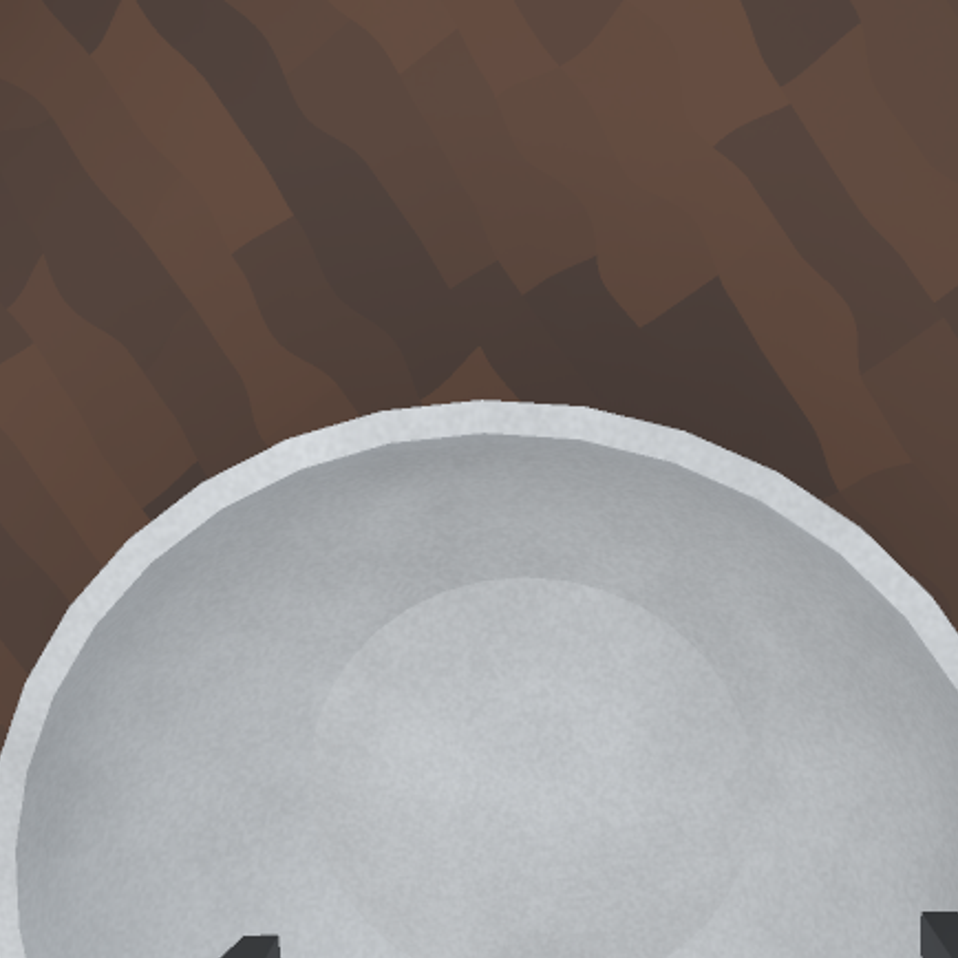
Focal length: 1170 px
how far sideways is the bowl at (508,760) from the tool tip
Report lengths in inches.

That's 0.4 inches left.

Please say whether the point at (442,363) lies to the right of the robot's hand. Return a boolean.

false

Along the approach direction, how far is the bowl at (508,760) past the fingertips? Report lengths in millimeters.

Close to 32 millimeters.

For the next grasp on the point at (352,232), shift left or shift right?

For the point at (352,232), it's left.

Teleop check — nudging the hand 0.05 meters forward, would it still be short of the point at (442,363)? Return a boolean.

false

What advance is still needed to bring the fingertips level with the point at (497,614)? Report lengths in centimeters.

Estimated 3.2 centimeters.

